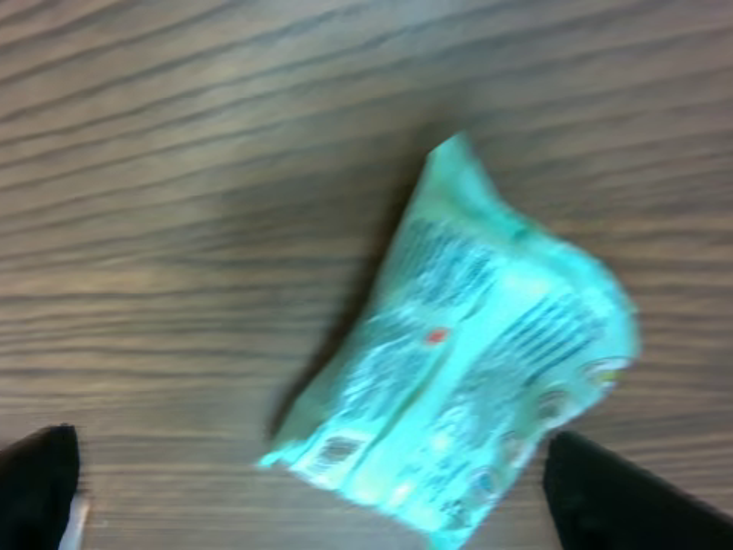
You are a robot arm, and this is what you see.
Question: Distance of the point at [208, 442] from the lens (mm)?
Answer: It's roughly 188 mm from the lens.

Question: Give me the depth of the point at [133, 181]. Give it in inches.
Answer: Roughly 6.1 in from the viewpoint.

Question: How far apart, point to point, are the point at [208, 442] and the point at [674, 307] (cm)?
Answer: ~16.9 cm

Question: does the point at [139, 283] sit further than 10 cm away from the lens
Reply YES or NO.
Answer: YES

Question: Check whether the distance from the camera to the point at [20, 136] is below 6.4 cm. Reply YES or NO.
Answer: NO

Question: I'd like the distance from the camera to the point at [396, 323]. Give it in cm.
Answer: 14.2 cm, roughly.

